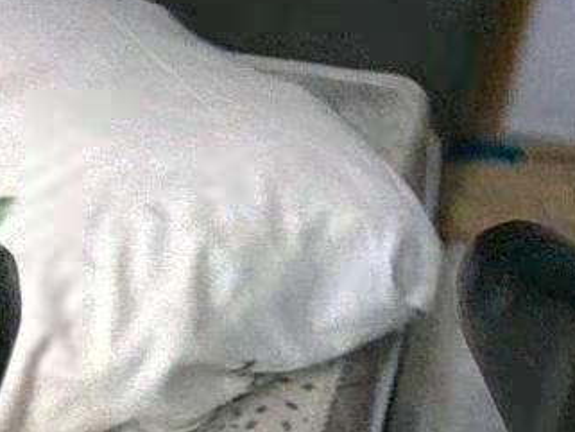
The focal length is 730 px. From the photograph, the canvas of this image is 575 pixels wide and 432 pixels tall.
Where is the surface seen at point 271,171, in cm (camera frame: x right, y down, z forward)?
(-1.1, -2.8, 46.5)

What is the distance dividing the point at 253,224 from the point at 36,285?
13.3 centimetres

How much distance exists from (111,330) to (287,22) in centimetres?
53.1

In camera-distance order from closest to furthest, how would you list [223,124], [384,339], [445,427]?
1. [223,124]
2. [384,339]
3. [445,427]

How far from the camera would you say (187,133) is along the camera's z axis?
47.1 cm

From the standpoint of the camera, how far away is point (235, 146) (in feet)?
1.544

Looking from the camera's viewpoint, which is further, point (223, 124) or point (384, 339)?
point (384, 339)

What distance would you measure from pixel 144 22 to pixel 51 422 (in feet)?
1.096

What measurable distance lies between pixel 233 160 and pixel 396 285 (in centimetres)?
13.5

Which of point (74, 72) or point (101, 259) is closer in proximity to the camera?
point (101, 259)

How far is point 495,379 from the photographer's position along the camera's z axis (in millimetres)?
97

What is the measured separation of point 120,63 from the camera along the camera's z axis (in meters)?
0.519

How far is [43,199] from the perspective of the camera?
43.1cm

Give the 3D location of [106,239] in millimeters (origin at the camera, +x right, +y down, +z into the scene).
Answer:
(-106, 14, 417)

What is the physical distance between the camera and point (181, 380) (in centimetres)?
41.8

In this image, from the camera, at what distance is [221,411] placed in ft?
1.601

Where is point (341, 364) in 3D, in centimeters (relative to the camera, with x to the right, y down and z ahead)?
(3.7, 10.6, 52.2)

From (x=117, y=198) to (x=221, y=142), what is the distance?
0.080 meters

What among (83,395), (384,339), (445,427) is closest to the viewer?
(83,395)

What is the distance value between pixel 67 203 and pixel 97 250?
1.54 inches

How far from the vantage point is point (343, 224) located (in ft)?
1.549

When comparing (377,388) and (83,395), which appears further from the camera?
(377,388)

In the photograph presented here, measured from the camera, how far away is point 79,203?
0.428 metres
